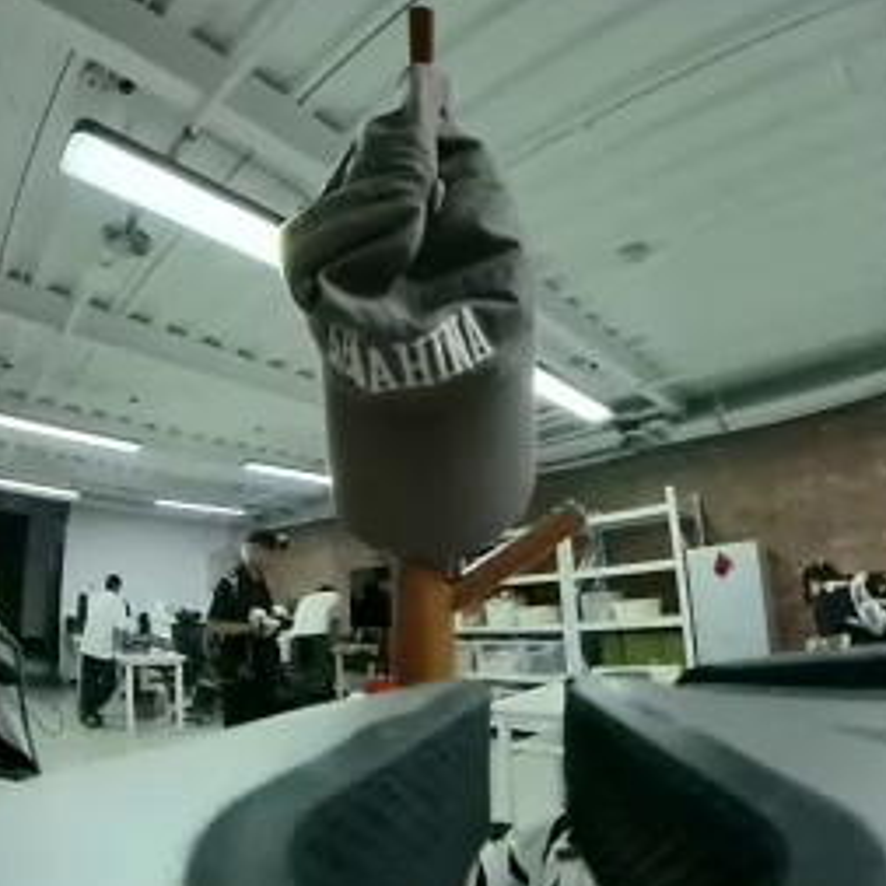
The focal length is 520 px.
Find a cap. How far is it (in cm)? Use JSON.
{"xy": [404, 264], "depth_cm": 21.9}
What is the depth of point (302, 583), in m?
4.97
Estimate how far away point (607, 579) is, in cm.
402.0
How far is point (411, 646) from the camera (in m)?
0.25
